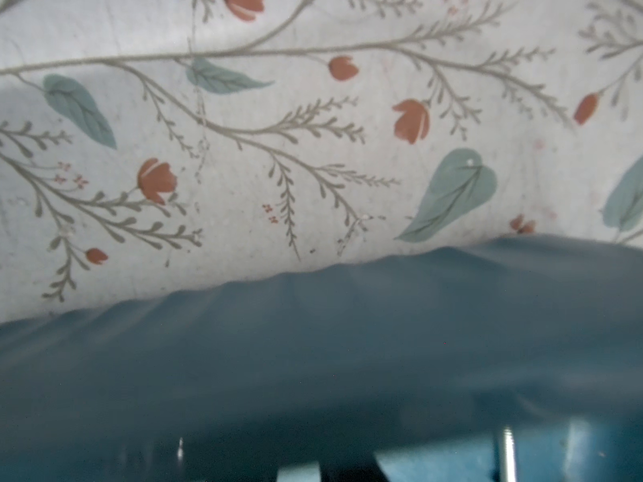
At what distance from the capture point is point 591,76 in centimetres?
8.6

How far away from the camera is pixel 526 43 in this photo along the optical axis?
0.08 metres

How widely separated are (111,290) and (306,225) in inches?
2.66

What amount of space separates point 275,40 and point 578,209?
109 millimetres

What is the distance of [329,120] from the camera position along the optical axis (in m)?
0.08

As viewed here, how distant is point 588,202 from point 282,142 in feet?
0.33

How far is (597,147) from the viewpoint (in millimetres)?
91

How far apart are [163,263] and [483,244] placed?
106 millimetres

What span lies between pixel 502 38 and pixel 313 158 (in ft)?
0.21

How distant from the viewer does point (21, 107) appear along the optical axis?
0.234 ft

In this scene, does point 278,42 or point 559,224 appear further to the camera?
point 559,224

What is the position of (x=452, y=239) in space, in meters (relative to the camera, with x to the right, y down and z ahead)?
(0.043, -0.001, 0.093)

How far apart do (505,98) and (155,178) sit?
0.11 metres

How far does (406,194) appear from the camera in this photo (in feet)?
0.29

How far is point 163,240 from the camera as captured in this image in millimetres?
84

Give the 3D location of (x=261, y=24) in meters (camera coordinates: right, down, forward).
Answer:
(-0.017, -0.057, 0.074)

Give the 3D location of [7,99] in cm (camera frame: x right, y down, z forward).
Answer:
(-9.0, -3.8, 7.1)

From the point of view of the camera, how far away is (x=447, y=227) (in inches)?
3.63

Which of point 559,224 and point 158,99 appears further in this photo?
point 559,224

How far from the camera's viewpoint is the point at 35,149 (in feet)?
0.24
